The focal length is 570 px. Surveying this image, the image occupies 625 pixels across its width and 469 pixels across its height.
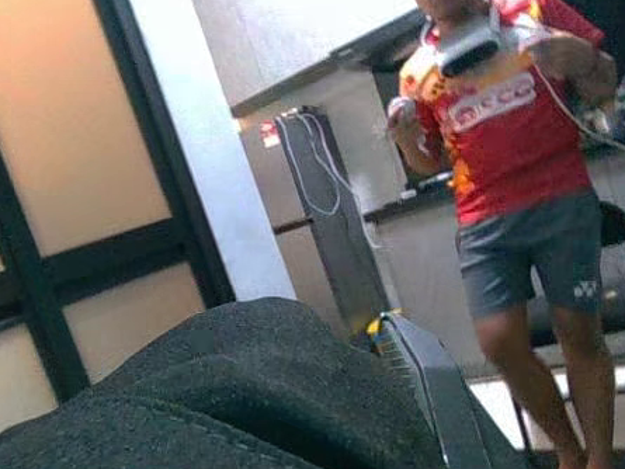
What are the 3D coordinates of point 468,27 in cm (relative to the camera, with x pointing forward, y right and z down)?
(139.5, 37.2, -49.7)

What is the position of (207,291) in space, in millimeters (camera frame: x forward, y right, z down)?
(1133, -213, 114)

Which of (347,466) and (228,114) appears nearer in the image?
(347,466)

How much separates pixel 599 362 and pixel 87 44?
1.32 m

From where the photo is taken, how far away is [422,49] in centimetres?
152.7

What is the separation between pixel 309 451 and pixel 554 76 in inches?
55.22

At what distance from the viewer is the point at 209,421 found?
0.07 metres

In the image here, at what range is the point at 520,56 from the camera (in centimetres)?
136.3

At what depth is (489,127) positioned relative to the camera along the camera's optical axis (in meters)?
1.40

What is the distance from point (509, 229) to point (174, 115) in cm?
81.8

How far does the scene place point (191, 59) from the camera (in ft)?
4.06

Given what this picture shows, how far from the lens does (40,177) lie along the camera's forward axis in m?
0.96

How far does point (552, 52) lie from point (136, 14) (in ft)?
2.91

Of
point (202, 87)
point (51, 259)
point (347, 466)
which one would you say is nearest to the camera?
point (347, 466)

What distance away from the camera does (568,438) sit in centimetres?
141.6

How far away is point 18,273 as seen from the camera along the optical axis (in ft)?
2.99

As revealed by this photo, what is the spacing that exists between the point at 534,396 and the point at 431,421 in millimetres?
1480

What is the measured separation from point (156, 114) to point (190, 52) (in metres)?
0.20

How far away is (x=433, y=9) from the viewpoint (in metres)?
1.41

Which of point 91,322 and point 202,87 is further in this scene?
point 202,87

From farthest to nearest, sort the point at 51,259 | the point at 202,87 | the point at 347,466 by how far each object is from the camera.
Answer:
the point at 202,87, the point at 51,259, the point at 347,466

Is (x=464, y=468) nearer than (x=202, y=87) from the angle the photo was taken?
Yes

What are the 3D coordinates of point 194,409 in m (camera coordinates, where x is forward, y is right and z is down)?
(0.072, -0.015, 0.023)
